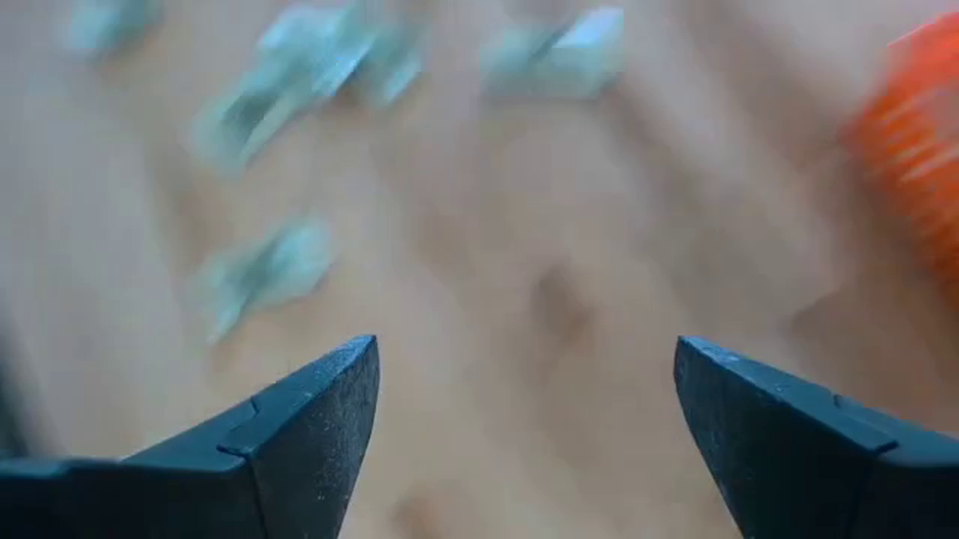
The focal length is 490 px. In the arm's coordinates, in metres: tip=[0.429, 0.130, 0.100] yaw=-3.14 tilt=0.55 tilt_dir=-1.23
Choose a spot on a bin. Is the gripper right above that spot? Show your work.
Bin: pixel (914, 122)
Spot straight below the gripper: (559, 352)
Offset right in the picture ~ 0.128 m
Offset up in the picture ~ 0.082 m
Picture right, in the arm's axes = (cos(yaw), sin(yaw)) = (cos(-3.14), sin(-3.14)) = (-1.000, -0.002)
Picture up, in the arm's axes = (-sin(yaw), cos(yaw)) = (0.002, -1.000)
Move = offset right * picture right + offset up * picture up = 0.128 * (-1.000, -0.002) + 0.082 * (0.002, -1.000) = (-0.128, -0.082) m
New position = tip + move = (0.429, 0.130) + (-0.128, -0.082) = (0.301, 0.048) m
Length of the move = sqrt((-0.128)**2 + (-0.082)**2) = 0.152 m
Lined up (within 0.02 m)? 0.152 >= 0.02, so no
